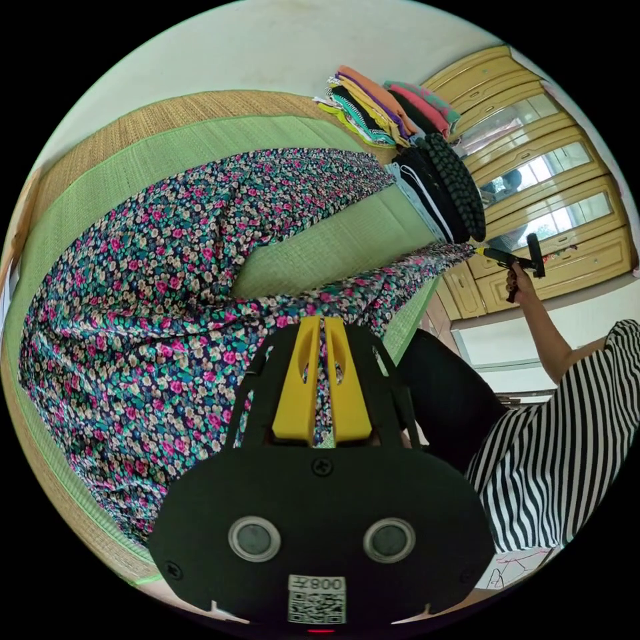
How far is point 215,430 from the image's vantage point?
190 mm

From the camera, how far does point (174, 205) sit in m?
0.200

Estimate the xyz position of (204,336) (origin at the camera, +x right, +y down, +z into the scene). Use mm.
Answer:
(-142, 12, 199)

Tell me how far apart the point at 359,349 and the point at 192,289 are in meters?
0.221

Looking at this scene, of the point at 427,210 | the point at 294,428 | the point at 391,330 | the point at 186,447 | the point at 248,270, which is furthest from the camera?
the point at 427,210

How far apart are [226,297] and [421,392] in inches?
16.12

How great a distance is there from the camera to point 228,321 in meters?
0.208

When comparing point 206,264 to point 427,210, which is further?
point 427,210

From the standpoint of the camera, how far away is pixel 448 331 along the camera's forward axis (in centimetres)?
157.4

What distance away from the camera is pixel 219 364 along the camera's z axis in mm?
205

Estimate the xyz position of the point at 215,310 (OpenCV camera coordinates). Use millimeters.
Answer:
(-128, -19, 204)

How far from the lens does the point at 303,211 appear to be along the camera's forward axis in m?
0.306

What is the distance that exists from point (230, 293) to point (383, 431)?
0.243 m

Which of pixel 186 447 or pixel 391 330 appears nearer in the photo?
pixel 186 447

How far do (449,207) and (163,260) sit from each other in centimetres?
77.4

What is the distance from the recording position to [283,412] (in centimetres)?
6.8

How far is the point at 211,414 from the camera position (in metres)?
0.192

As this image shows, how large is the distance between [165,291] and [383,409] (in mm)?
268

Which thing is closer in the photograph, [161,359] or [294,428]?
[294,428]

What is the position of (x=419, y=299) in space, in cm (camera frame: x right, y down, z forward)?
(23.2, -6.5, 41.9)

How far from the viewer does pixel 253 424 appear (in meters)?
0.063

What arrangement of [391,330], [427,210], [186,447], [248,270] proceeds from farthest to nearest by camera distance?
[427,210]
[391,330]
[248,270]
[186,447]

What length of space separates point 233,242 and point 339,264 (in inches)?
7.20
